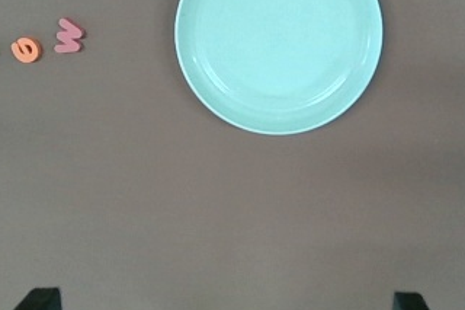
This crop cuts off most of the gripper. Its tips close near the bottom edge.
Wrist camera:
Compute the lateral displacement of the round mint-green shallow plate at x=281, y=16 from the center of the fingertips. Report lengths in inches. 1.0 inches to the right
image from the wrist: is it up or down to get on the round mint-green shallow plate up
how far do I still have to push forward to be even with the round mint-green shallow plate
Report lengths in inches. 15.9 inches
